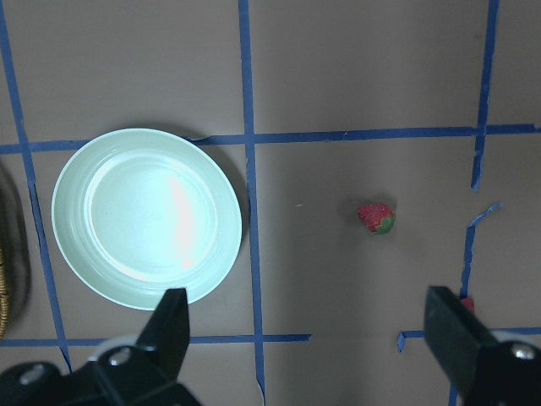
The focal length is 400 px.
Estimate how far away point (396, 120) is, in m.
0.40
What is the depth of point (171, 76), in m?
0.39
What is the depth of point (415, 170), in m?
0.41
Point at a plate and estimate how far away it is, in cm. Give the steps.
Pixel: (147, 223)
Opposite edges: (54, 233), (237, 202)
Size in the image = sqrt((237 - 54)^2 + (233 - 202)^2) = 186 px
Physical size: about 19.5 cm
Depth = focal length * physical size / size in the image = 400 * 19.5 / 186 = 41.9 cm
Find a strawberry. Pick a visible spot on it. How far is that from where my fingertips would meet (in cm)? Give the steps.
Where the fingertips would meet: at (305, 297), depth: about 15.9 cm
Strawberry: at (378, 217), depth: about 40.1 cm
Forward = object depth - fingertip depth = 40.1 - 15.9 = 24.2 cm
Right of the fingertips: about 9.1 cm
Down from the fingertips: about -2.2 cm
Total distance = sqrt(forward^2 + right^2 + down^2) = sqrt(24.2^2 + 9.1^2 + (-2.2)^2) = 25.9 cm
